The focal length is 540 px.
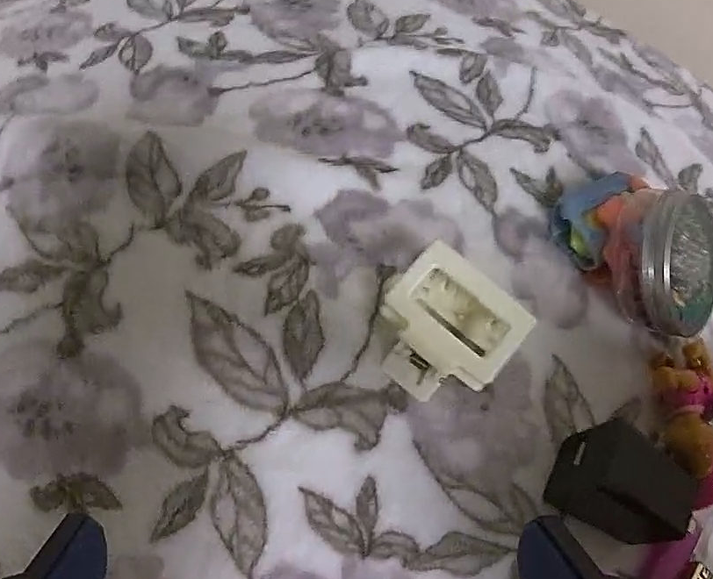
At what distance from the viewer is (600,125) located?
313mm

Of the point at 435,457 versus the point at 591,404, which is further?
the point at 591,404

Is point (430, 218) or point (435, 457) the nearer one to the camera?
point (435, 457)

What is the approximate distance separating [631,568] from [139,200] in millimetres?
276

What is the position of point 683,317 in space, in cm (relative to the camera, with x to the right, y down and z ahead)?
(15.3, 0.7, 21.9)

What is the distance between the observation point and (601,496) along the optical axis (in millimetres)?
165

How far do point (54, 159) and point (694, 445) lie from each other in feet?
1.042

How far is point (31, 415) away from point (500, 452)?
18.8cm

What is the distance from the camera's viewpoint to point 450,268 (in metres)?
0.206

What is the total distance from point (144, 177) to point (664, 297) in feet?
0.787

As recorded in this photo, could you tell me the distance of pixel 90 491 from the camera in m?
0.170

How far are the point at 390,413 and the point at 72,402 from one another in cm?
12.5

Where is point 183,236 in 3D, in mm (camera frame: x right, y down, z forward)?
(-75, -25, 228)

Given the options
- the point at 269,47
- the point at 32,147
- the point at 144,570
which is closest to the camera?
the point at 144,570

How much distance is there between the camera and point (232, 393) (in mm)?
198

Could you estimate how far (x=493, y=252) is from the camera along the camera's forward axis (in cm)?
25.0

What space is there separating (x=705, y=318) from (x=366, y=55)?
0.238 metres

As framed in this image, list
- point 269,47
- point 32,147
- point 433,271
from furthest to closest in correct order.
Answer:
point 269,47 > point 32,147 > point 433,271

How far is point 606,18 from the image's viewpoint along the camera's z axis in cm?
39.9

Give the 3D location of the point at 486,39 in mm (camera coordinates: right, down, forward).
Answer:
(92, -176, 341)

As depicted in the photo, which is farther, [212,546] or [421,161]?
[421,161]

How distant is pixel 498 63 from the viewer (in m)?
0.325

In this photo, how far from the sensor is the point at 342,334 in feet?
0.714
